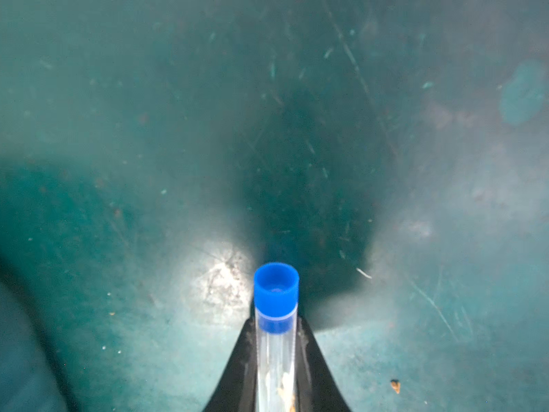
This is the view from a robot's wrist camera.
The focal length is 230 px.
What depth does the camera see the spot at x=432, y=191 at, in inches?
3.0 inches

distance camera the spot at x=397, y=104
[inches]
2.7 inches

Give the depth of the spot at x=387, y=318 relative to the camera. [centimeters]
9.4 centimeters

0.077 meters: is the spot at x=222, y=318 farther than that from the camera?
Yes

